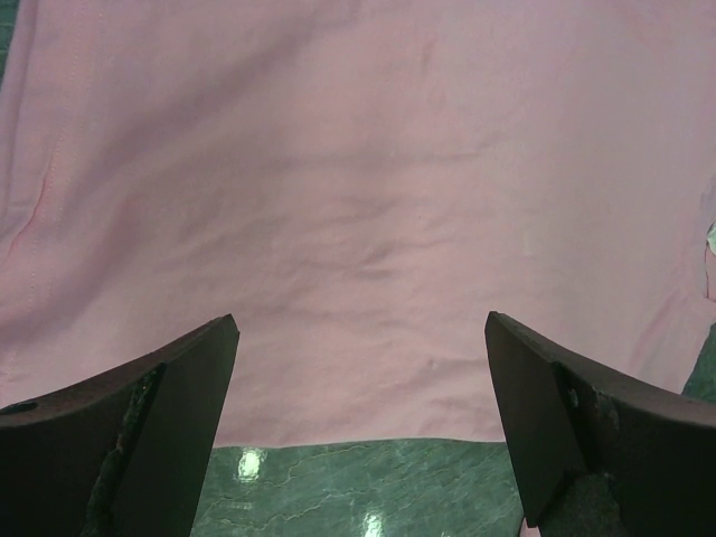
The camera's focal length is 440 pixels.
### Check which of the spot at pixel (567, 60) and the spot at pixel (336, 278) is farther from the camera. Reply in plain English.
The more distant is the spot at pixel (567, 60).

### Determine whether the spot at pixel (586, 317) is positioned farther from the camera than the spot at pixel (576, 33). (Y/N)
Y

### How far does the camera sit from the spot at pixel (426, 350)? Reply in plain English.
Somewhere near 29.8cm.

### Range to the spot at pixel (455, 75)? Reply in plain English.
28.0cm from the camera.

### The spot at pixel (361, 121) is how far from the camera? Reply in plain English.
Roughly 25.3cm from the viewpoint.

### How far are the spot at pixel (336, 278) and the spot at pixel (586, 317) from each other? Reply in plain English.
It's about 24.5cm.

